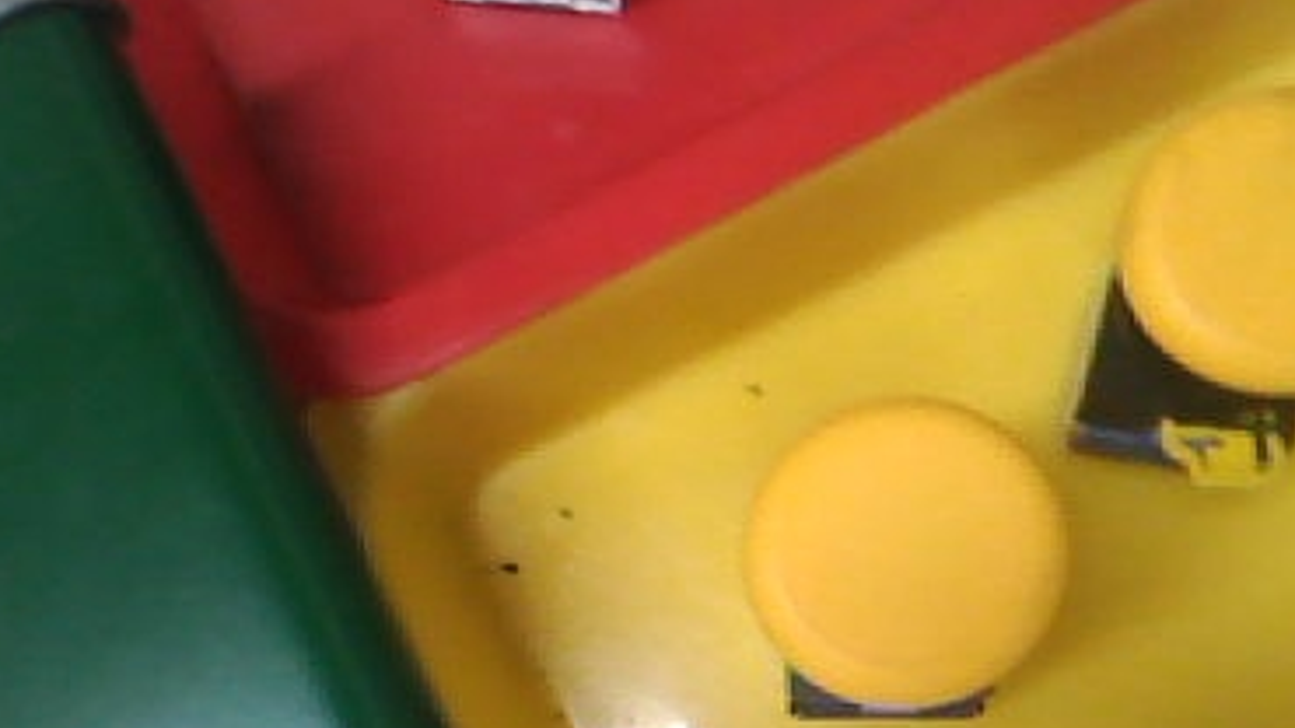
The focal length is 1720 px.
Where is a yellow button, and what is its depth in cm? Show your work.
Pixel: (1282, 257)
Edges: (1286, 89), (1286, 393)
Size in pixels = 393 - 89 = 304 px
Real size ≈ 3.7 cm
Distance from the camera = focal length * real size / size in pixels = 1720 * 3.7 / 304 = 20.9 cm
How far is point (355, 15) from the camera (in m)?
0.306
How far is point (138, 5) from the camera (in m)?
0.296
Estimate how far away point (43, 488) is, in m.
0.235
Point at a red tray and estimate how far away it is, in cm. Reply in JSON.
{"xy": [421, 169], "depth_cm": 30.1}
